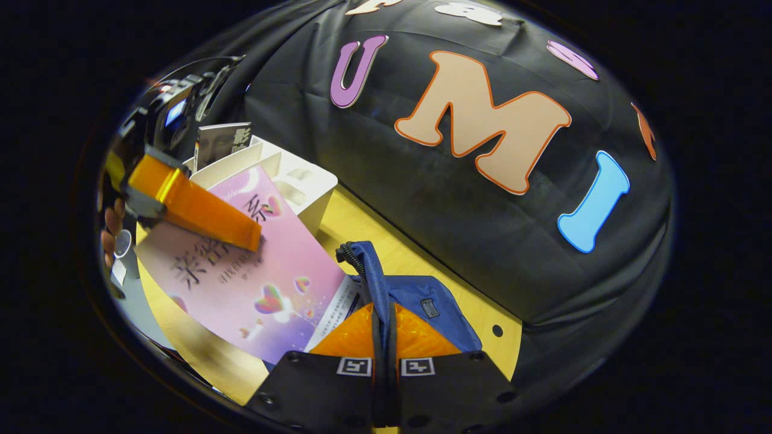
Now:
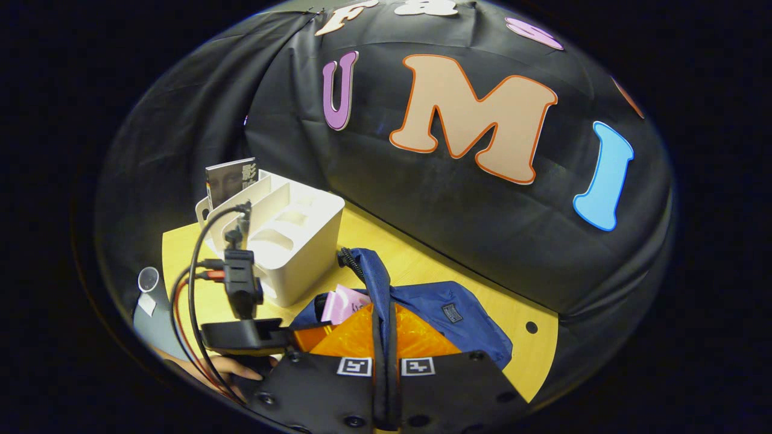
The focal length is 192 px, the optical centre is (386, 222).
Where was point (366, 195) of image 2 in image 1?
[355, 177]
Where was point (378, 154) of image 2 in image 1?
[378, 138]
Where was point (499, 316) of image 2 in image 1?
[469, 316]
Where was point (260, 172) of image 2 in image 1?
[253, 138]
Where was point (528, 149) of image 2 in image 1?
[528, 162]
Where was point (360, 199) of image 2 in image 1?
[348, 180]
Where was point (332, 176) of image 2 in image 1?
[324, 152]
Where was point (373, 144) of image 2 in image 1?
[375, 128]
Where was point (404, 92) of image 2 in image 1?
[422, 84]
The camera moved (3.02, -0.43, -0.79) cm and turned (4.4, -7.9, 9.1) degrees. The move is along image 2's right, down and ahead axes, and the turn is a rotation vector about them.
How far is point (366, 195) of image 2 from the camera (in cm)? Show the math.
In image 1: (355, 177)
Lens distortion: too large to triangulate
Depth ~ 63.5 cm
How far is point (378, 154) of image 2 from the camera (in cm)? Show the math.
In image 1: (378, 138)
Lens distortion: too large to triangulate
Depth ~ 51.1 cm
